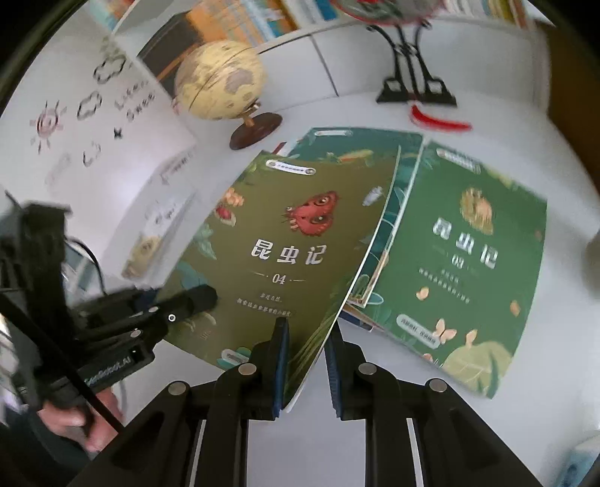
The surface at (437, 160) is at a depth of 20.5 cm.
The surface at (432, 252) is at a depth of 16.8 cm.
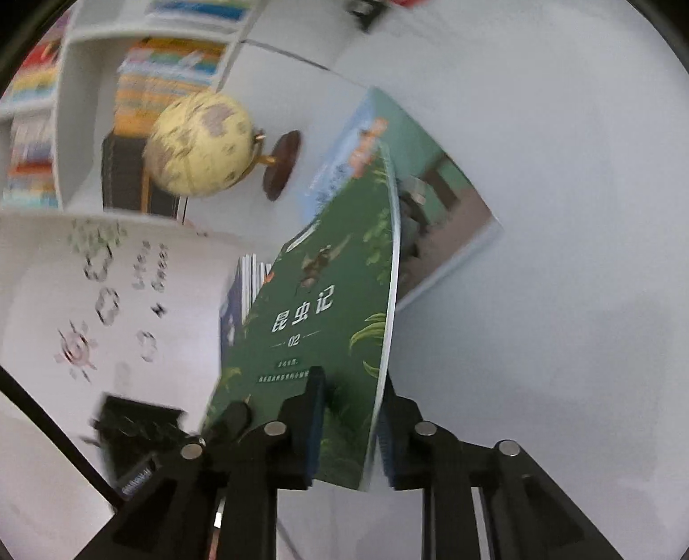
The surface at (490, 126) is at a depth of 13.3 cm.
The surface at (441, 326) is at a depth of 14.9 cm.
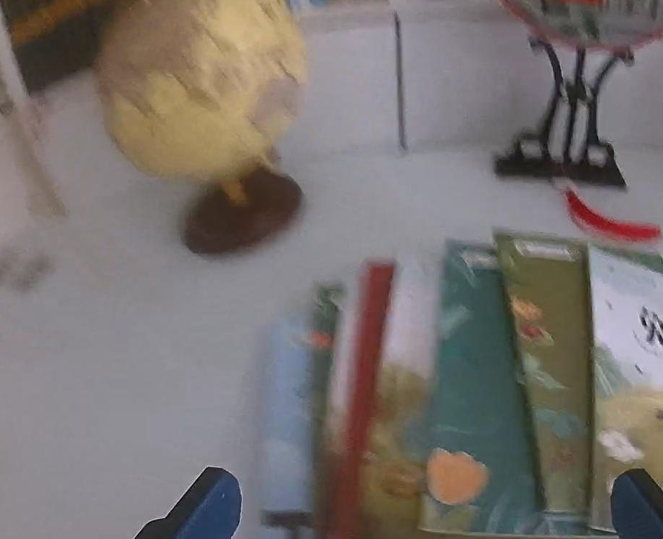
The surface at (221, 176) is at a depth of 38.5 cm.
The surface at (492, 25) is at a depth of 41.8 cm.
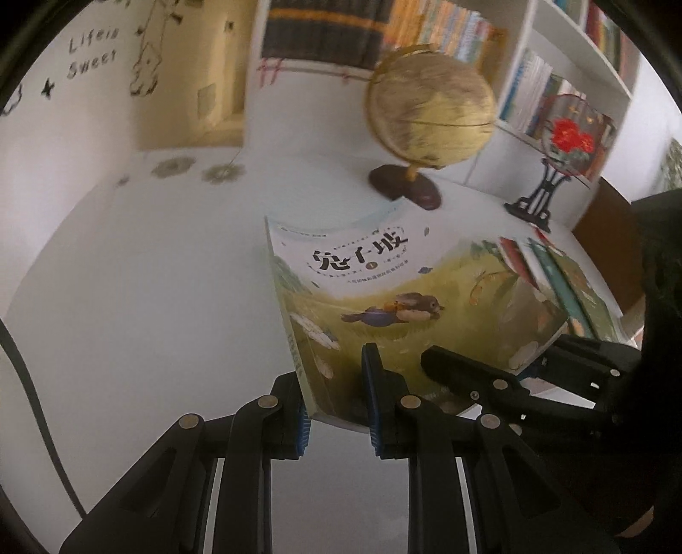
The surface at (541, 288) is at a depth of 28.6 cm.
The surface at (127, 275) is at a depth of 21.5 cm.
